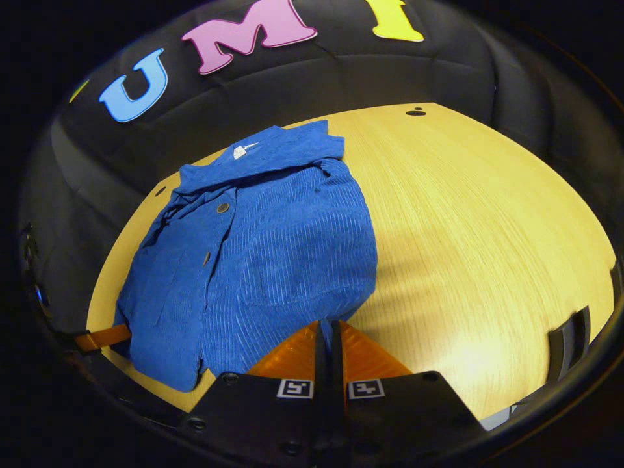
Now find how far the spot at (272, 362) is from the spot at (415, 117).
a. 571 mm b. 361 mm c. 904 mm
a.
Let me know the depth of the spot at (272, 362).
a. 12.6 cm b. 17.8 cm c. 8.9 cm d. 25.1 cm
c.
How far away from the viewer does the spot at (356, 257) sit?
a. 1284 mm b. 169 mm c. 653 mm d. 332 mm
b.
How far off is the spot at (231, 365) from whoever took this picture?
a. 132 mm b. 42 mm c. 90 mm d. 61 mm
a.
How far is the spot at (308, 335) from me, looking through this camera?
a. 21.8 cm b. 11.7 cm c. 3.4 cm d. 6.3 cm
b.
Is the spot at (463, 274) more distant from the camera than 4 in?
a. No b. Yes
b.
